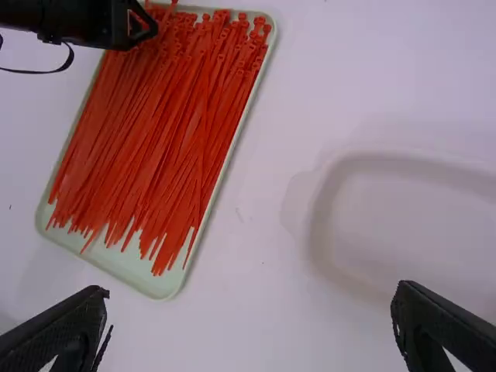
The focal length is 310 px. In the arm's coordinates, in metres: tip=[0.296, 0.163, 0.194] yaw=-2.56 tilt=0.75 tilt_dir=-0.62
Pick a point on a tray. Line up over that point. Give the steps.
Tray: pixel (162, 288)
Spot straight below the gripper: (325, 274)
Offset right in the picture ≈ -0.188 m
Offset up in the picture ≈ -0.016 m
Picture right, in the arm's axes = (cos(yaw), sin(yaw)) = (cos(-2.56), sin(-2.56)) = (-0.836, -0.549)
Picture up, in the arm's axes = (-sin(yaw), cos(yaw)) = (0.549, -0.836)
Move = offset right * picture right + offset up * picture up = -0.188 * (-0.836, -0.549) + (-0.016) * (0.549, -0.836) = (0.148, 0.117) m
Target = tip + move = (0.296, 0.163) + (0.148, 0.117) = (0.444, 0.280) m
Distance to move = sqrt(0.148^2 + 0.117^2) = 0.189 m
Lined up before moving (within 0.02 m)? 0.189 >= 0.02, so no
